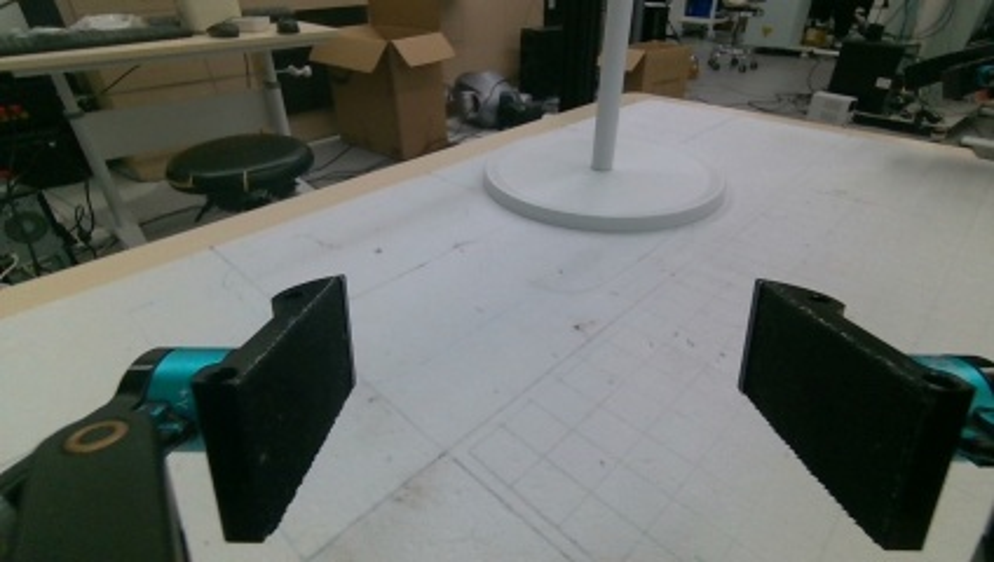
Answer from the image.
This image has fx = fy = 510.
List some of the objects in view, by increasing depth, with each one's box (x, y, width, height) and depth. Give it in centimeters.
white desk: [0, 101, 994, 461]; 24.3 cm
white round base stand: [485, 133, 239, 99]; 44.1 cm
black round stool: [166, 133, 148, 89]; 106.9 cm
computer keyboard: [0, 26, 192, 30]; 121.6 cm
white desk: [0, 23, 335, 223]; 155.2 cm
brown cardboard box: [84, 54, 179, 42]; 180.5 cm
brown cardboard box: [309, 0, 146, 159]; 217.0 cm
brown cardboard box: [624, 42, 68, 56]; 278.6 cm

